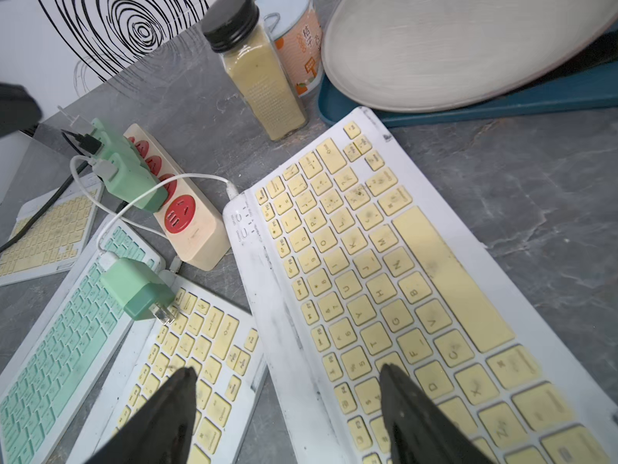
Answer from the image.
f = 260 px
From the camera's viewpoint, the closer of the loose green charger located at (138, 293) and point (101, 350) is the loose green charger located at (138, 293).
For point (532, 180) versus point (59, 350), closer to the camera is point (532, 180).
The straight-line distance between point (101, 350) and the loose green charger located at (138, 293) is 0.115 m.
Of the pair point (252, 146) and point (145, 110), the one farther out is point (145, 110).
